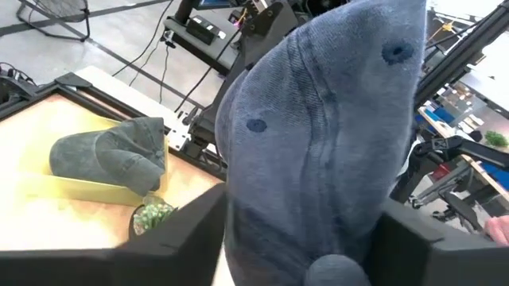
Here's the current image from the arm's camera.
For a straight-on approach to the crown, what lateral and vertical repositioning does the gripper need first, in cm? Digits only. Count left and up as positive.
Answer:
[-1.0, 3.0]
